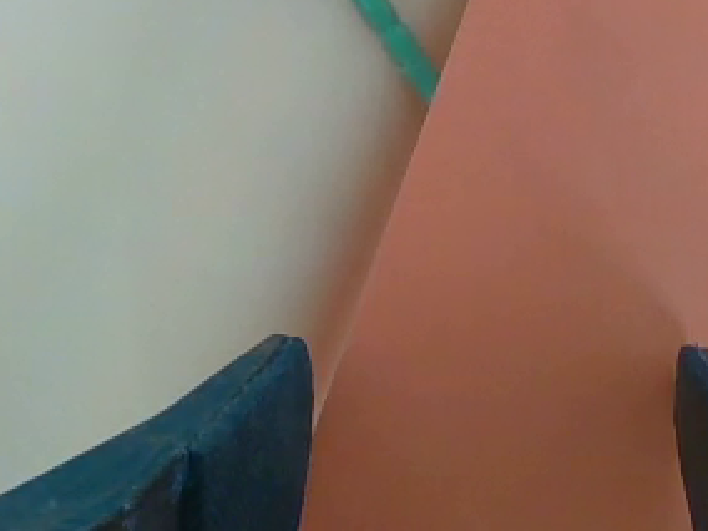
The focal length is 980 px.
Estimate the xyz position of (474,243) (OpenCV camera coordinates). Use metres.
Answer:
(0.019, -0.004, 0.154)

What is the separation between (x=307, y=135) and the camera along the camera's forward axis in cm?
17.3

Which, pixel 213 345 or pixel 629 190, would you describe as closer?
pixel 629 190

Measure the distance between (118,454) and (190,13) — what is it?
0.316 ft

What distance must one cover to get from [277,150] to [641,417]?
0.077m

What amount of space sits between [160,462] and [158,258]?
8.3 centimetres

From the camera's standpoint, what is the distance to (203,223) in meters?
0.175

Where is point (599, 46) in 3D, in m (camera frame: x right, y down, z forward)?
(0.039, -0.035, 0.152)

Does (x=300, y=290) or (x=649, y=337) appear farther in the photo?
(x=300, y=290)

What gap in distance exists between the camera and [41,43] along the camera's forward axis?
17.8 centimetres

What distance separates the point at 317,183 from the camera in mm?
173

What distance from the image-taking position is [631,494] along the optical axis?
5.83 inches

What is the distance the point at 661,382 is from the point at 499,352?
26 millimetres

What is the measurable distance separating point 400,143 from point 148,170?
0.044 meters

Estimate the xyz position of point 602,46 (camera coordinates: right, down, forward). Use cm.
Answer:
(4.0, -3.5, 15.2)

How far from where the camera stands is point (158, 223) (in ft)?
0.577

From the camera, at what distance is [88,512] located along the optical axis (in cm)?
8.6

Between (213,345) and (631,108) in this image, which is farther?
(213,345)

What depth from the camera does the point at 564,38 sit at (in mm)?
153

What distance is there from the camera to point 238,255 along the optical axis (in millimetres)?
175
